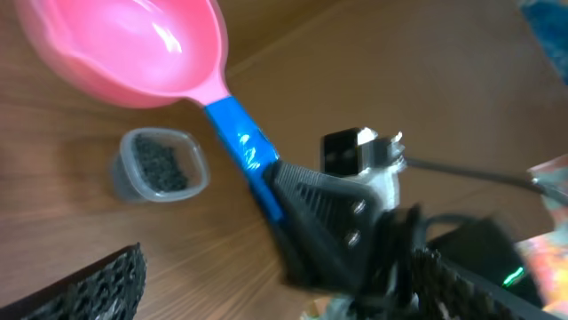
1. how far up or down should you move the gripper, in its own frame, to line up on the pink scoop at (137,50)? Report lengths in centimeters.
up 5.9
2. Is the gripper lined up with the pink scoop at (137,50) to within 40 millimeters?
No.
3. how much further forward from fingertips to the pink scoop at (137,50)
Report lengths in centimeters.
7.6
